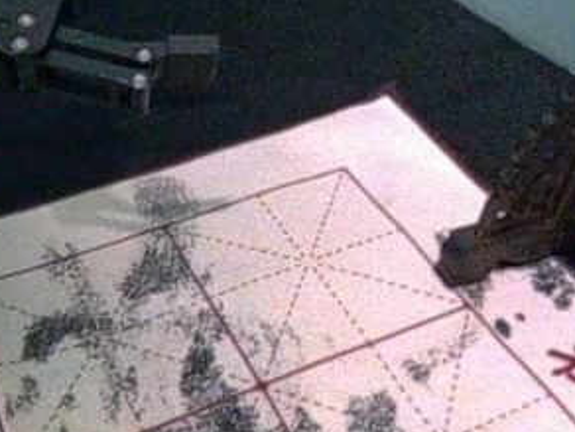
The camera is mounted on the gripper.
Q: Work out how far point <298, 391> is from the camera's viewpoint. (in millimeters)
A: 299 mm
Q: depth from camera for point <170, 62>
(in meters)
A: 0.268 m
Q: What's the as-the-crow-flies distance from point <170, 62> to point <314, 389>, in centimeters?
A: 13.4 cm
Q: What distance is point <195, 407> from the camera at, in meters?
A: 0.291 m
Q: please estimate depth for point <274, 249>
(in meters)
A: 0.355 m
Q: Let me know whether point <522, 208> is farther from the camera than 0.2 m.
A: Yes
